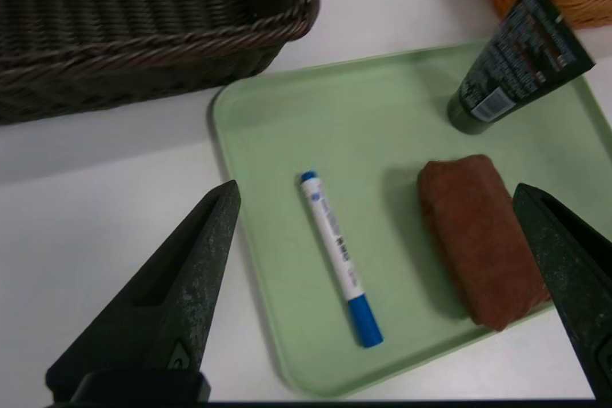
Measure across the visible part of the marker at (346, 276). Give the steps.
Actual span ≈ 14.4 cm
Edges: (305, 172), (374, 346)
Apparent span = √((374 - 305)² + (346 - 172)²) = 187 px
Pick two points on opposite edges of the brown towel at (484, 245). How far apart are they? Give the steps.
Actual span ≈ 12.8 cm
Edges: (443, 161), (519, 318)
Apparent span = √((519 - 443)² + (318 - 161)²) = 174 px
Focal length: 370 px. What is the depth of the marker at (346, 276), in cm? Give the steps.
Distance = focal length × actual span / apparent span = 370 × 14.4 / 187 = 28.5 cm
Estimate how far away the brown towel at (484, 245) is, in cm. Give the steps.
Distance = focal length × actual span / apparent span = 370 × 12.8 / 174 = 27.2 cm
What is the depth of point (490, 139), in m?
0.362
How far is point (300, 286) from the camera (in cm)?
28.8
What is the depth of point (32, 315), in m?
0.251
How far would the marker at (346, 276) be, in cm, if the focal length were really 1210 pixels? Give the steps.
Distance = focal length × actual span / apparent span = 1210 × 14.4 / 187 = 93.2 cm
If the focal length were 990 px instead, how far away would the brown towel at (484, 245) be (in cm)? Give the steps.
Distance = focal length × actual span / apparent span = 990 × 12.8 / 174 = 72.8 cm
